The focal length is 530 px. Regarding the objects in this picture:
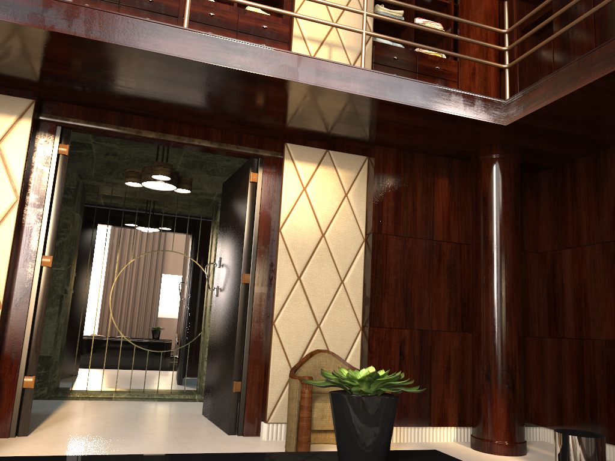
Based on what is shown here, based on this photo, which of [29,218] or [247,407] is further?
[247,407]

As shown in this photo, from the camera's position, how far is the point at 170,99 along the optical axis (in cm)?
308

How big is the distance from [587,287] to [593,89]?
1.40m

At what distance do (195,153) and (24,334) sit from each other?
1.94m

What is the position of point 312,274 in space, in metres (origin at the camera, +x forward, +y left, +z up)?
(3.42, -0.03, -0.28)

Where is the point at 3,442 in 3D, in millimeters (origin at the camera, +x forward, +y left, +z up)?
(2758, 1572, -1099)

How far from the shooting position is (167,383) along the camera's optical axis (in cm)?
484

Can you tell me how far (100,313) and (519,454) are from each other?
3537 millimetres

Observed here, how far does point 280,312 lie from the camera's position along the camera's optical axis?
10.9 ft

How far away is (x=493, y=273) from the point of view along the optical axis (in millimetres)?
3357

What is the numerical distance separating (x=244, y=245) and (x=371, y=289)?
87 centimetres

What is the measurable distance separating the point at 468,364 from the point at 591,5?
8.14 feet

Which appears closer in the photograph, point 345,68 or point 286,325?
point 345,68

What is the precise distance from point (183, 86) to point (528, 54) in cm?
200

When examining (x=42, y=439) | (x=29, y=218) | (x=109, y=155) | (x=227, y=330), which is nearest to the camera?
(x=42, y=439)

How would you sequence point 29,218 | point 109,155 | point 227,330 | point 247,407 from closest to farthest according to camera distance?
point 29,218, point 247,407, point 227,330, point 109,155

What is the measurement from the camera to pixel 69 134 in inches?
128

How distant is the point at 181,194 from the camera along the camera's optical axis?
16.3 ft

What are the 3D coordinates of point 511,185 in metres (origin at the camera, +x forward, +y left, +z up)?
(3.46, -1.32, 0.29)

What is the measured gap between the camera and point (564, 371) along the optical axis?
3566mm

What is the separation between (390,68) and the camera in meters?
3.93

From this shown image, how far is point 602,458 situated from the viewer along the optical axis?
3.48 feet

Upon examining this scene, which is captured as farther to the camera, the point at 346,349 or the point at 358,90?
the point at 346,349
